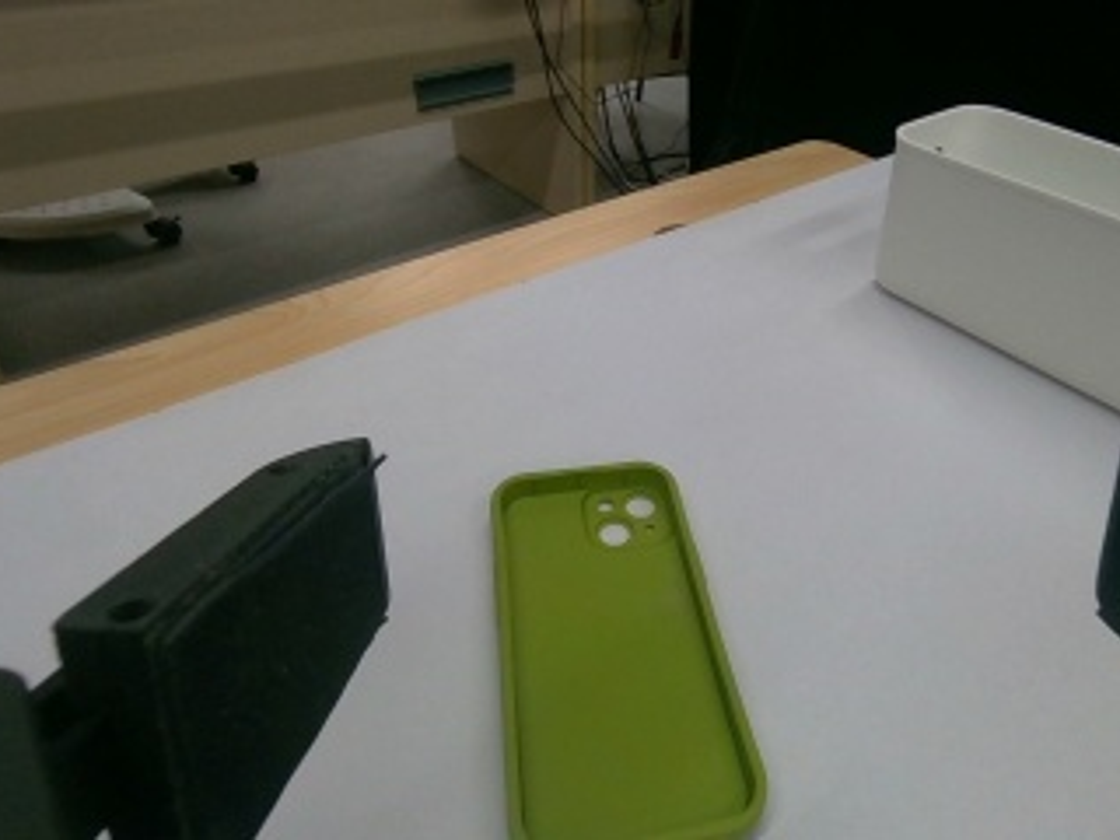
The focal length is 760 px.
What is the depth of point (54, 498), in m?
0.307
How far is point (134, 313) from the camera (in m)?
1.481
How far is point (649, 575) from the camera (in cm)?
28.9
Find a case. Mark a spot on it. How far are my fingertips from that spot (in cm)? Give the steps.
Where the fingertips would meet: pixel (728, 469), depth ≈ 11.4 cm
Case: pixel (621, 645), depth ≈ 26.5 cm
Ahead = object depth − fingertip depth = 26.5 − 11.4 = 15.1 cm
Right of the fingertips ≈ -2.4 cm
Down from the fingertips ≈ 7.1 cm
Distance = √(ahead² + right² + down²) = √(15.1² + (-2.4)² + 7.1²) = 16.9 cm
